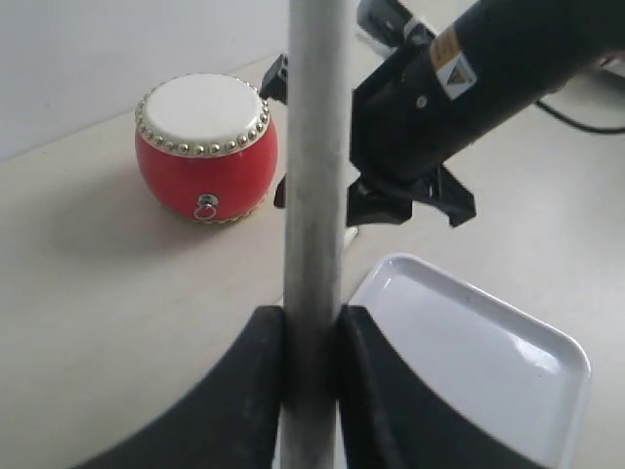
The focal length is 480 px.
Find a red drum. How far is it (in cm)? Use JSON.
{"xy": [205, 136], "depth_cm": 42.2}
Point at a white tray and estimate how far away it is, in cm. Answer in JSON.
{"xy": [515, 375], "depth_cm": 39.9}
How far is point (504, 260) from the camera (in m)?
0.48
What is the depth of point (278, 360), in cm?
9.7
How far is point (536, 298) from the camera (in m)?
0.45
